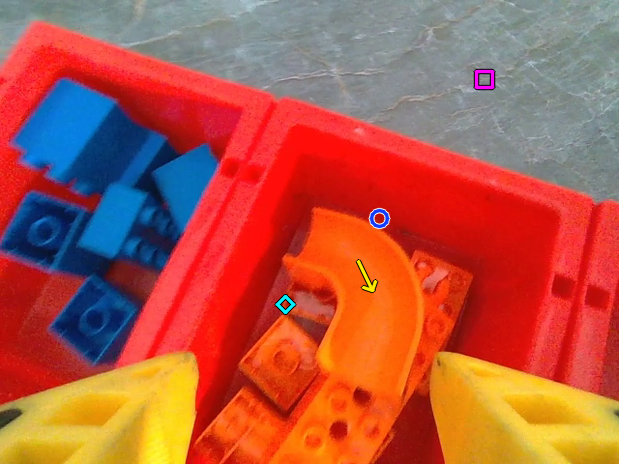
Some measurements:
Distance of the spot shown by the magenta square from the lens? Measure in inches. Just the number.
9.2
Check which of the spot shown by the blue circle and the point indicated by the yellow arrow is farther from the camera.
spot shown by the blue circle
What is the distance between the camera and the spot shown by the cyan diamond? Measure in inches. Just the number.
7.2
